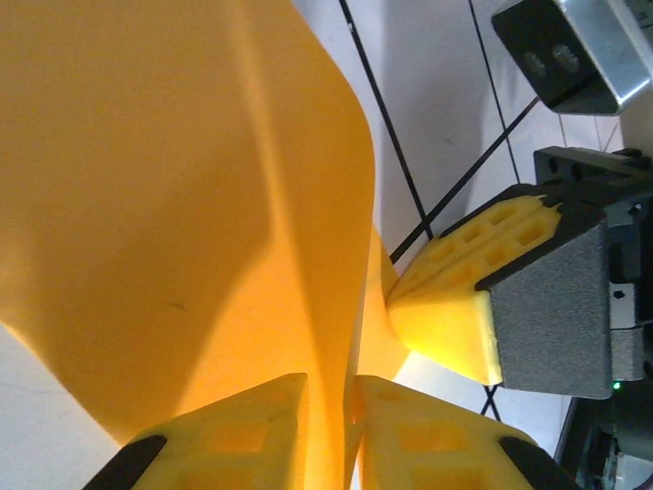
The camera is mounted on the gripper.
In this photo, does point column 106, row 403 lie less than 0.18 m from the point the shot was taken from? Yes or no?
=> yes
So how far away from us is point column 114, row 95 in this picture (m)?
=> 0.085
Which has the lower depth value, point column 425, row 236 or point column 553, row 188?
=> point column 553, row 188
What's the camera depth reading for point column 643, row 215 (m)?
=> 0.108
